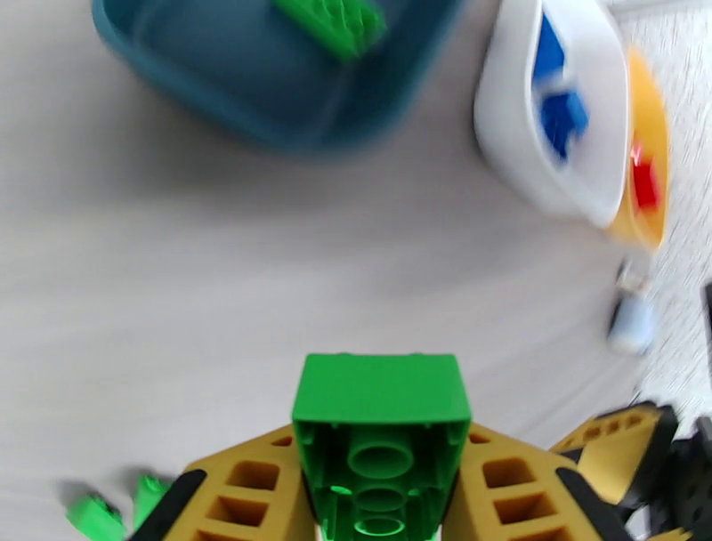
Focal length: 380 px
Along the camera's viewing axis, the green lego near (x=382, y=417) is 56mm out.
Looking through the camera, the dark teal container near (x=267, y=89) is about 186mm away.
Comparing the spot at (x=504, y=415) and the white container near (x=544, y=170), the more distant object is the spot at (x=504, y=415).
